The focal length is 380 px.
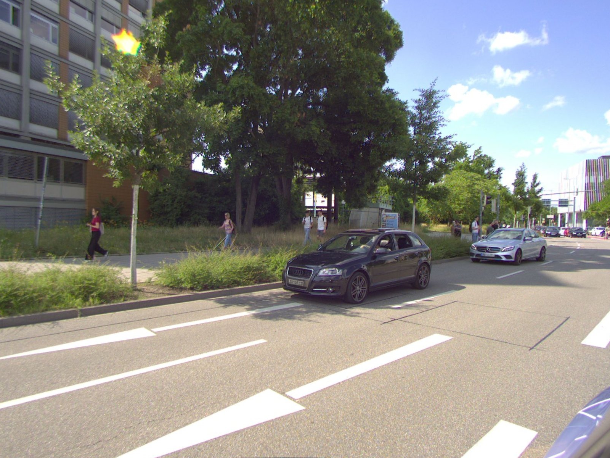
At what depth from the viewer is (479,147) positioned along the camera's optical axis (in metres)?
67.5

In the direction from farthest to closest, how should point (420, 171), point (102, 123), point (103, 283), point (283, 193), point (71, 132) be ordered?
point (283, 193)
point (420, 171)
point (71, 132)
point (103, 283)
point (102, 123)

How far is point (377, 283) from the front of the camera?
25.9 feet

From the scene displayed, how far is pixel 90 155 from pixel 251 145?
36.8ft

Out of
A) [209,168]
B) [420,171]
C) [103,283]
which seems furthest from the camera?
[209,168]

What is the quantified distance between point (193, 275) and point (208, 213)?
890 inches

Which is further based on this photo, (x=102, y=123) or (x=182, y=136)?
(x=182, y=136)

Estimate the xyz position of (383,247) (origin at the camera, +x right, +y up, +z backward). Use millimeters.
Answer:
(1791, -398, -8790)

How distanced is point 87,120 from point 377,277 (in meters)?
6.07

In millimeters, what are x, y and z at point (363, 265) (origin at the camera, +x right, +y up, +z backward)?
(1148, -705, -7581)

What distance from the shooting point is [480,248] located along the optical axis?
625 inches

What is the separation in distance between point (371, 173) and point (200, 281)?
59.5 feet

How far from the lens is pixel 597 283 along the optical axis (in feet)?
34.3

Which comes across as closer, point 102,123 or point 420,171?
point 102,123

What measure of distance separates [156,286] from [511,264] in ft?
43.2

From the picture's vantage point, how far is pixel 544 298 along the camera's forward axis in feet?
26.9

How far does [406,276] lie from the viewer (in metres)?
8.72

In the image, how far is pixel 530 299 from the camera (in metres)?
8.03

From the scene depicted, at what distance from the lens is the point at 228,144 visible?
18447 mm

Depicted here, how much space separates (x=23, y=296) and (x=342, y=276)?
535 cm

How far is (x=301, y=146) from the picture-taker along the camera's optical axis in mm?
21687

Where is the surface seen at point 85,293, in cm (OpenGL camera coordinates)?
(-395, -111, -664)
